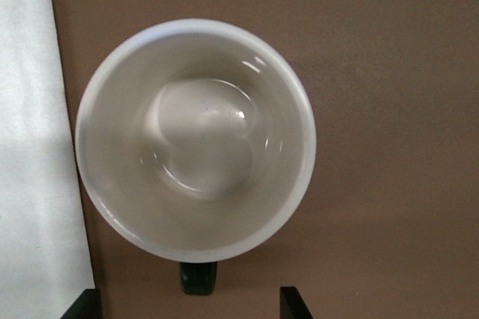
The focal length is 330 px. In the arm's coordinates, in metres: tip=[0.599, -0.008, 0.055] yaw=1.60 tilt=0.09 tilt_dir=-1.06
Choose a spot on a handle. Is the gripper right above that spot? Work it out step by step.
Handle: at (198, 275)
Where the gripper would land: (193, 285)
Gap right in the image ≈ 0.002 m
Gap up in the image ≈ 0.005 m
Image right, in the arm's axes = (cos(yaw), sin(yaw)) = (cos(1.60), sin(1.60)) = (-0.029, 1.000)
Image up, in the arm's axes = (-sin(yaw), cos(yaw)) = (-1.000, -0.029)
Move = gap right · image right + gap up · image up = 0.002 · (-0.029, 1.000) + 0.005 · (-1.000, -0.029) = (-0.005, 0.002) m
Goal = tip + move = (0.599, -0.008) + (-0.005, 0.002) = (0.594, -0.006) m
Length of the move = √((-0.005)² + 0.002²) = 0.005 m
Lined up (within 0.02 m)? 0.005 < 0.02, so yes
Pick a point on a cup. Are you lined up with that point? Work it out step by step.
Cup: at (196, 141)
Where the gripper would land: (193, 285)
Gap right in the image ≈ -0.003 m
Gap up in the image ≈ 0.073 m
Image right, in the arm's axes = (cos(yaw), sin(yaw)) = (cos(1.60), sin(1.60)) = (-0.029, 1.000)
Image up, in the arm's axes = (-sin(yaw), cos(yaw)) = (-1.000, -0.029)
Move = gap right · image right + gap up · image up = -0.003 · (-0.029, 1.000) + 0.073 · (-1.000, -0.029) = (-0.073, -0.005) m
Goal = tip + move = (0.599, -0.008) + (-0.073, -0.005) = (0.526, -0.013) m
Length of the move = √((-0.073)² + (-0.005)²) = 0.073 m
Lined up (within 0.02 m)? 0.073 ≥ 0.02, so no
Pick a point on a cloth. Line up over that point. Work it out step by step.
Cloth: at (18, 266)
Where the gripper would land: (193, 285)
Gap right in the image ≈ -0.137 m
Gap up in the image ≈ -0.017 m (measured parallel to the ground, though from here the point appears above the landing spot)
Image right, in the arm's axes = (cos(yaw), sin(yaw)) = (cos(1.60), sin(1.60)) = (-0.029, 1.000)
Image up, in the arm's axes = (-sin(yaw), cos(yaw)) = (-1.000, -0.029)
Move = gap right · image right + gap up · image up = -0.137 · (-0.029, 1.000) + (-0.017) · (-1.000, -0.029) = (0.021, -0.137) m
Goal = tip + move = (0.599, -0.008) + (0.021, -0.137) = (0.620, -0.145) m
Length of the move = √(0.021² + (-0.137)²) = 0.139 m
Lined up before the move (within 0.02 m)? 0.139 ≥ 0.02, so no
